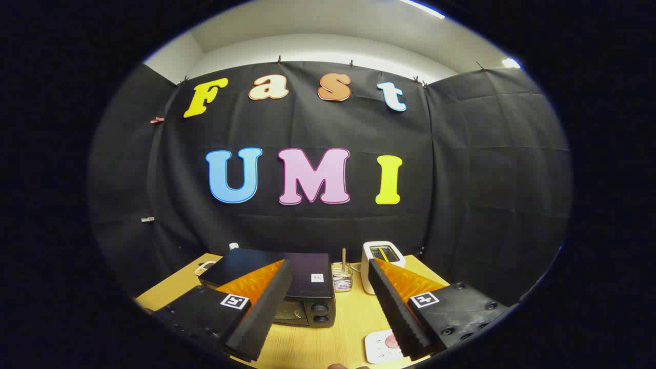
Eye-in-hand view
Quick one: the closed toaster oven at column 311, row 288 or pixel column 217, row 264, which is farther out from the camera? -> pixel column 217, row 264
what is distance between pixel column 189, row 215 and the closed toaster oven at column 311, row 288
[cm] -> 86.7
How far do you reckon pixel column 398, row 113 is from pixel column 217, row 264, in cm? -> 128.6
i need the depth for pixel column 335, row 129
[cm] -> 86.5
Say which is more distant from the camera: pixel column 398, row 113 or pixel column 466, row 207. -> pixel column 398, row 113
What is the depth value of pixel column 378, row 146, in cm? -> 91.7
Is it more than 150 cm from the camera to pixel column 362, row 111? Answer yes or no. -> no
